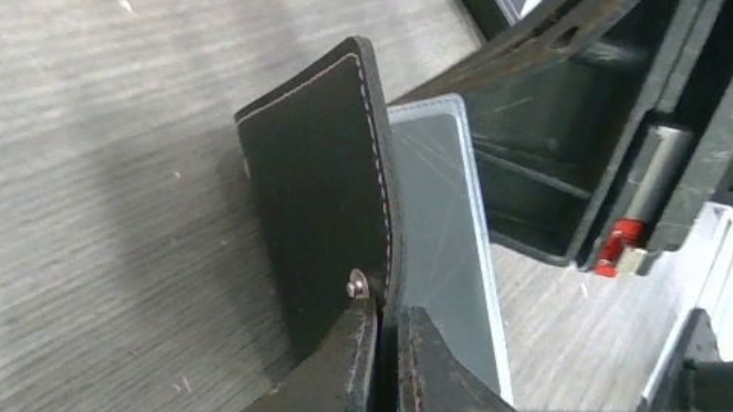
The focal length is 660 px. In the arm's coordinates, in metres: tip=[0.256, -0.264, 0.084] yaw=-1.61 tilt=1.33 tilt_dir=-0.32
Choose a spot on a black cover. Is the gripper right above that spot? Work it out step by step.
Black cover: pixel (312, 127)
Spot straight below the gripper: (195, 351)
Gap right in the picture ≈ -0.022 m (as if seen from straight overhead; perspective puts the point's pixel right of the landing spot)
Gap up in the picture ≈ 0.040 m
Picture right, in the arm's axes = (cos(yaw), sin(yaw)) = (cos(-1.61), sin(-1.61)) = (-0.039, -0.999)
Picture up, in the arm's axes = (-sin(yaw), cos(yaw)) = (0.999, -0.039)
Move = gap right * picture right + gap up * picture up = -0.022 * (-0.039, -0.999) + 0.040 * (0.999, -0.039) = (0.041, 0.020) m
Target = tip + move = (0.256, -0.264) + (0.041, 0.020) = (0.297, -0.244) m
Length of the move = sqrt(0.041^2 + 0.020^2) = 0.046 m
Lined up (within 0.02 m)? 0.046 >= 0.02, so no
